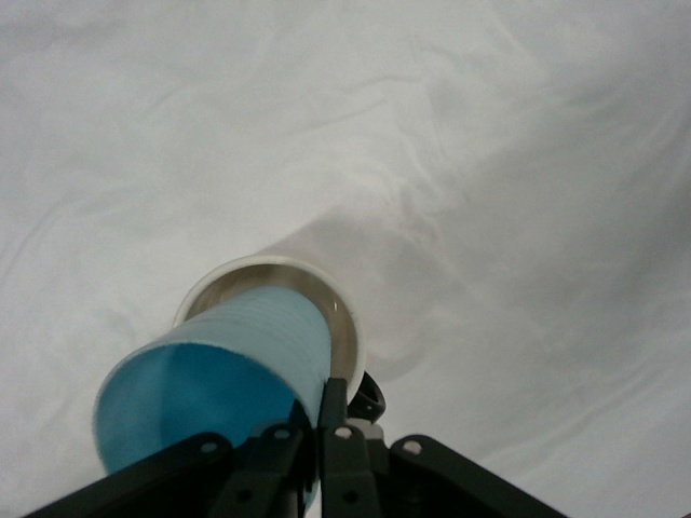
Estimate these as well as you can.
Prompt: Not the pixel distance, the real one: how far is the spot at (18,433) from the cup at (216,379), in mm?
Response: 192 millimeters.

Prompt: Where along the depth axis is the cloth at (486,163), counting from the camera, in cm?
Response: 27.8 centimeters.

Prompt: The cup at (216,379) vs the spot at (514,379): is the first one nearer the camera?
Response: Yes.

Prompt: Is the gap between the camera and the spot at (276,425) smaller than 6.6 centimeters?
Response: No.

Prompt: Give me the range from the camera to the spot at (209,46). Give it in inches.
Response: 10.1 inches.

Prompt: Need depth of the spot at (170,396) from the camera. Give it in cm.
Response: 17.4 centimeters.

